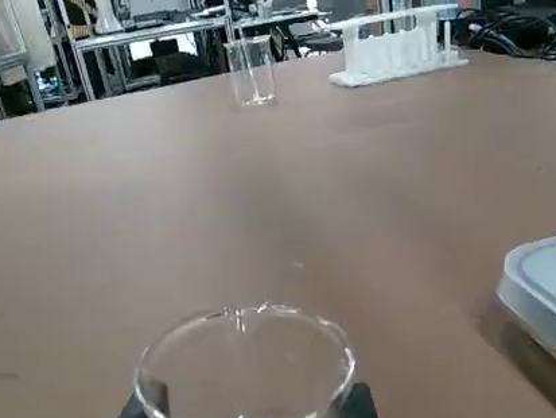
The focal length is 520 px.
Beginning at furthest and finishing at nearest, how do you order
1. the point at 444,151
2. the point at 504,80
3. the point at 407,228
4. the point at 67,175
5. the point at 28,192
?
the point at 504,80, the point at 67,175, the point at 28,192, the point at 444,151, the point at 407,228

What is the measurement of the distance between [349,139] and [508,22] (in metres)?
0.555

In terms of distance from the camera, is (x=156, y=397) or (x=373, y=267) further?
(x=373, y=267)

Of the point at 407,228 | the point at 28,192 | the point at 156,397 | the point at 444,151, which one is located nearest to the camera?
the point at 156,397

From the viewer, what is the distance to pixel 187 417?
15.9cm

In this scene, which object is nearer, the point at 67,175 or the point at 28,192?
the point at 28,192

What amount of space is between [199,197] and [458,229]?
0.241 m

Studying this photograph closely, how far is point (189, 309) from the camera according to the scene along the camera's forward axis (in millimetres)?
309

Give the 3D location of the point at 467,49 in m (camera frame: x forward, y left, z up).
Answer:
(1.012, -0.370, 0.311)

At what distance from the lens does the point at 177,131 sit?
0.763m

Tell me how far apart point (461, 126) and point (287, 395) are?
46.5cm

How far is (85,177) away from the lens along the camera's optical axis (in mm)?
618

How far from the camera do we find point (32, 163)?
2.369ft

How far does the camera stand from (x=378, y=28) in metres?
0.883

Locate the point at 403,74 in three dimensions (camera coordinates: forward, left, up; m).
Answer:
(0.860, -0.207, 0.221)

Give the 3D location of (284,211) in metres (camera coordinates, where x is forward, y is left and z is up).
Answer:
(0.422, -0.006, -0.002)

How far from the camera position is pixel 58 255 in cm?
41.3

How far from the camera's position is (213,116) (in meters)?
0.825

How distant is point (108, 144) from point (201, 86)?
42.9 cm

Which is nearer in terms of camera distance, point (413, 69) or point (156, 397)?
point (156, 397)

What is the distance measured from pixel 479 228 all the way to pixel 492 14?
0.830 meters

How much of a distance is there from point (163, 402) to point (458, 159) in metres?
0.389

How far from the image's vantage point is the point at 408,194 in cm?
41.0
